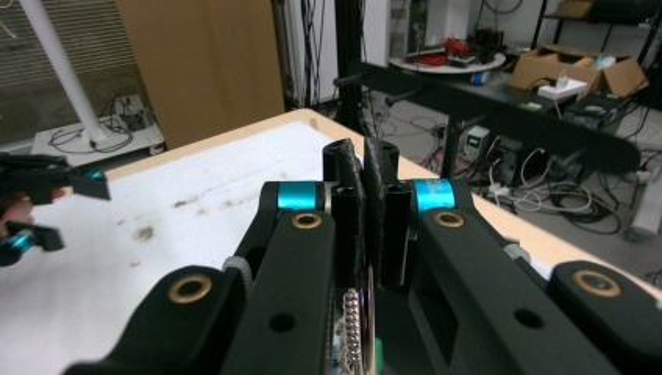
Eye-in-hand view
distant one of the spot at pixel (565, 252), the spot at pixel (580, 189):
spot at pixel (580, 189)
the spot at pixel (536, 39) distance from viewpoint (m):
2.72
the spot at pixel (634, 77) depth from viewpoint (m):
2.00
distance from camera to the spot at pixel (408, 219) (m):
0.09
